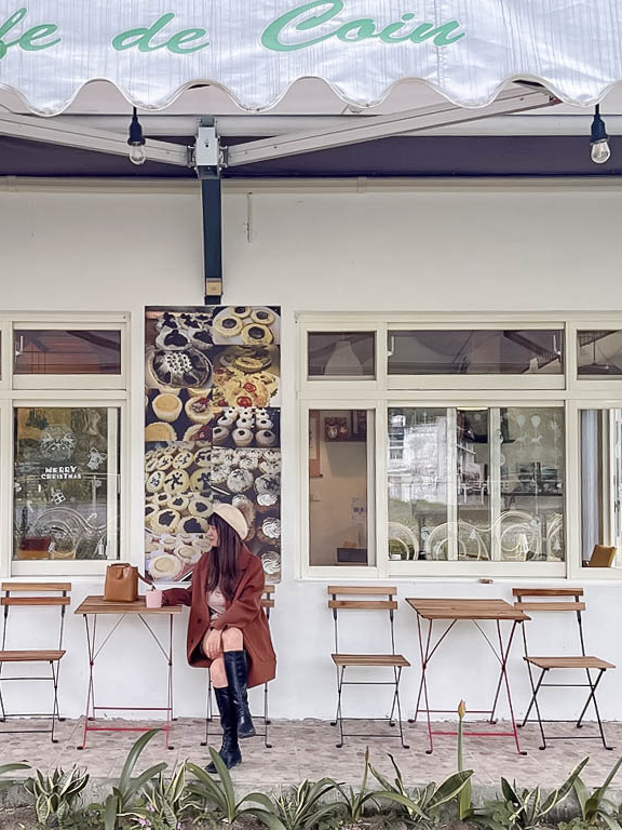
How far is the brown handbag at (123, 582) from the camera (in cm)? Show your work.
Edges: (121, 562), (121, 602)
Actual span ≈ 25.6 cm
Span in pixels = 602 - 562 = 40 px
Focal length ≈ 850 px
Depth = focal length * actual span / span in pixels = 850 * 25.6 / 40 = 544.0 cm
